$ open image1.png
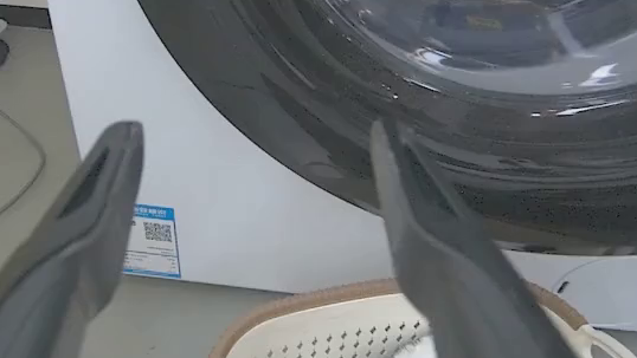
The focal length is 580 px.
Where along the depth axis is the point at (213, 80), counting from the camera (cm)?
39.2
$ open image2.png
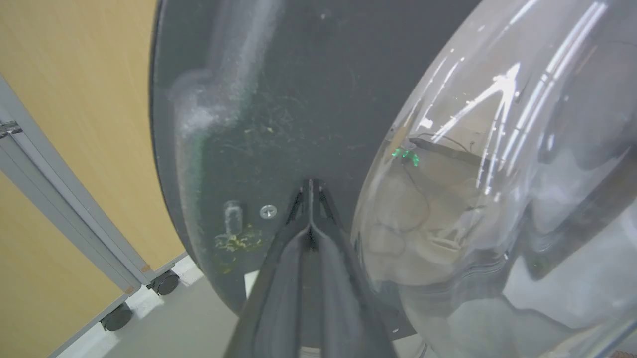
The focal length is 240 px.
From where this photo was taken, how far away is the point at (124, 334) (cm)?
58.7
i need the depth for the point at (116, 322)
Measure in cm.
60.4
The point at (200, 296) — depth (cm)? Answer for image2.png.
65.5
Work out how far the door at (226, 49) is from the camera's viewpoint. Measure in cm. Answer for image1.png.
37.7
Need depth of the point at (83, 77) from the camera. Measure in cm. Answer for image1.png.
43.2
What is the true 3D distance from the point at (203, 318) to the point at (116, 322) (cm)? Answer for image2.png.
23.7
